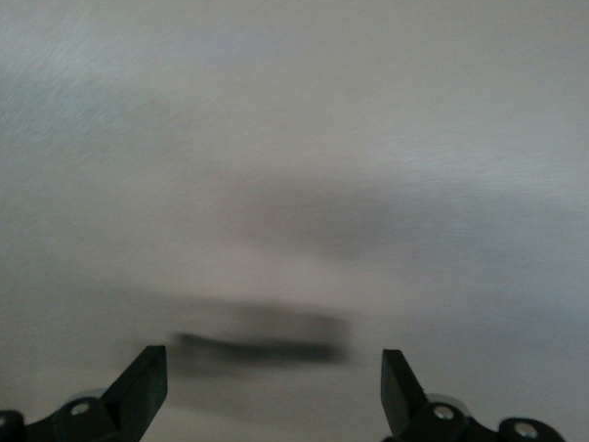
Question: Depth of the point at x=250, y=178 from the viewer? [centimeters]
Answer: ~15.1 centimeters.

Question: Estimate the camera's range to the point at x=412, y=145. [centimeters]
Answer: ~15.5 centimeters.

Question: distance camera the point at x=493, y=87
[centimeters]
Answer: ~15.4 centimeters.

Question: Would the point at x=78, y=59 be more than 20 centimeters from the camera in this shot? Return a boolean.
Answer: False

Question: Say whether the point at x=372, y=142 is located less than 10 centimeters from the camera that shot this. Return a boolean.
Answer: False

